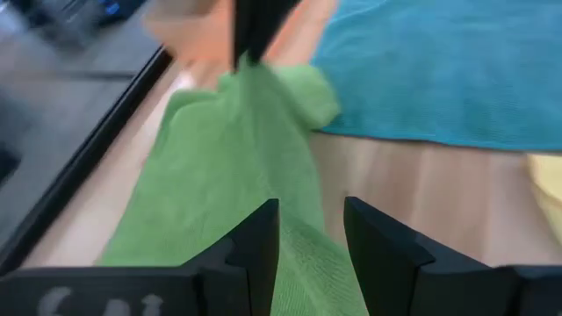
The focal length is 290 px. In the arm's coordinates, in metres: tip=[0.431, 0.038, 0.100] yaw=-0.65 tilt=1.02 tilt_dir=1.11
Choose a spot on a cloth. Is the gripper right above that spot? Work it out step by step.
Cloth: at (442, 67)
Where the gripper would land: (345, 279)
Offset right in the image: about 0.111 m
Offset up in the image: about 0.170 m
Image right, in the arm's axes = (cos(yaw), sin(yaw)) = (cos(-0.65), sin(-0.65)) = (0.796, -0.605)
Image up, in the arm's axes = (-sin(yaw), cos(yaw)) = (0.605, 0.796)
Move = offset right * image right + offset up * image up = 0.111 * (0.796, -0.605) + 0.170 * (0.605, 0.796) = (0.191, 0.068) m
New position = tip + move = (0.431, 0.038) + (0.191, 0.068) = (0.622, 0.106) m
Length of the move = sqrt(0.191^2 + 0.068^2) = 0.203 m
Lined up (within 0.02 m)? 0.203 >= 0.02, so no
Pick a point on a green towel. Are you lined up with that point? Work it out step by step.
Green towel: at (231, 159)
Where the gripper would land: (345, 279)
Offset right in the image: about -0.093 m
Offset up in the image: about 0.115 m
Image right, in the arm's axes = (cos(yaw), sin(yaw)) = (cos(-0.65), sin(-0.65)) = (0.796, -0.605)
Image up, in the arm's axes = (-sin(yaw), cos(yaw)) = (0.605, 0.796)
Move = offset right * image right + offset up * image up = -0.093 * (0.796, -0.605) + 0.115 * (0.605, 0.796) = (-0.004, 0.148) m
New position = tip + move = (0.431, 0.038) + (-0.004, 0.148) = (0.427, 0.186) m
Length of the move = sqrt((-0.004)^2 + 0.148^2) = 0.148 m
Lined up (within 0.02 m)? 0.148 >= 0.02, so no
